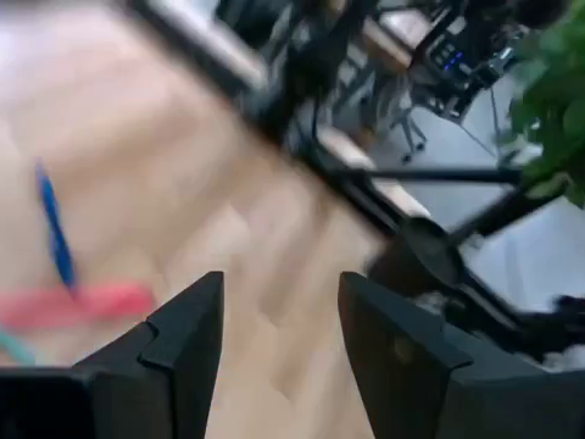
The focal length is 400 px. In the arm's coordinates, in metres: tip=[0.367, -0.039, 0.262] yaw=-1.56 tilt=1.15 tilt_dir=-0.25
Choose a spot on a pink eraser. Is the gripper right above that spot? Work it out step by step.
Pink eraser: pixel (43, 309)
Going straight down, the gripper lands: below the picture
Gap right in the picture: about -0.065 m
Gap up in the picture: about 0.114 m
Picture right, in the arm's axes = (cos(yaw), sin(yaw)) = (cos(-1.56), sin(-1.56)) = (0.011, -1.000)
Picture up, in the arm's axes = (-sin(yaw), cos(yaw)) = (1.000, 0.011)
Move = gap right * picture right + gap up * picture up = -0.065 * (0.011, -1.000) + 0.114 * (1.000, 0.011) = (0.113, 0.066) m
Target = tip + move = (0.367, -0.039) + (0.113, 0.066) = (0.480, 0.027) m
Length of the move = sqrt(0.113^2 + 0.066^2) = 0.131 m
Lined up (within 0.02 m)? 0.131 >= 0.02, so no
